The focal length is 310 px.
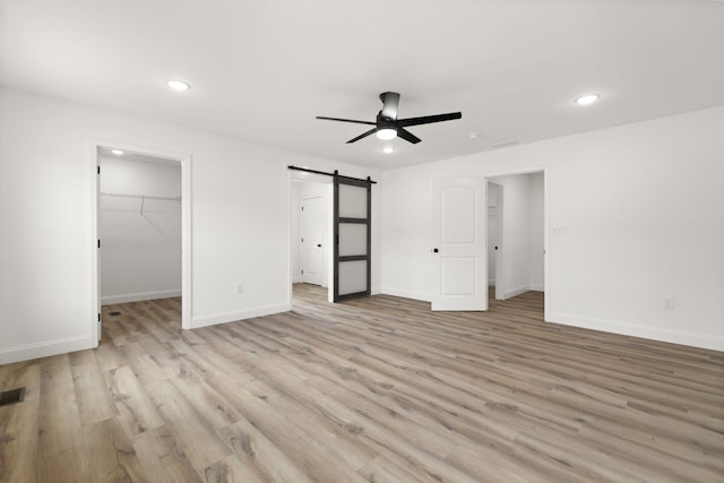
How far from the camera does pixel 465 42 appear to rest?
2.22 meters

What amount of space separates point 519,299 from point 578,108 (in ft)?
12.3

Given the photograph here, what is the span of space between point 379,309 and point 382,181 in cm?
277

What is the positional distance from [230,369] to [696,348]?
4.79m

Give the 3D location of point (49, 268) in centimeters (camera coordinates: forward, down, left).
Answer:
(317, 27, 316)

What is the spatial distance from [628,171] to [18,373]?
666 cm

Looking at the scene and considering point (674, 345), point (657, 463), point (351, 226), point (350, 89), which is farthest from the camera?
point (351, 226)

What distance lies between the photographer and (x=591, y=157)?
4.09m

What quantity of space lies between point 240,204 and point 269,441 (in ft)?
11.1

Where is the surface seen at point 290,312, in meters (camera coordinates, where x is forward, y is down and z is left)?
(4.93, 1.12, 1.13)

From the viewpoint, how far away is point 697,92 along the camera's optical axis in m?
2.98

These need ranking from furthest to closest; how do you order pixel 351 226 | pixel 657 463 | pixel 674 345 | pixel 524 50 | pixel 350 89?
pixel 351 226
pixel 674 345
pixel 350 89
pixel 524 50
pixel 657 463

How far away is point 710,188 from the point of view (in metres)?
3.38

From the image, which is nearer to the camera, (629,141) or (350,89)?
(350,89)

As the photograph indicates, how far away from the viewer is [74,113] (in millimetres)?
3277

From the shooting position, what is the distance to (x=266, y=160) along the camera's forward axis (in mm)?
4754

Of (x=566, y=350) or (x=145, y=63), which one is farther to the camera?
(x=566, y=350)

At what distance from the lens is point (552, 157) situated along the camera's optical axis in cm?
440

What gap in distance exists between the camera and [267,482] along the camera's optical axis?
5.04 feet

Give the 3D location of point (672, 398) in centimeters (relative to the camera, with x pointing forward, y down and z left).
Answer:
(232, 116, -230)

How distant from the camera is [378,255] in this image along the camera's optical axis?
655 centimetres

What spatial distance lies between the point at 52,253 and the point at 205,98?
7.24 feet
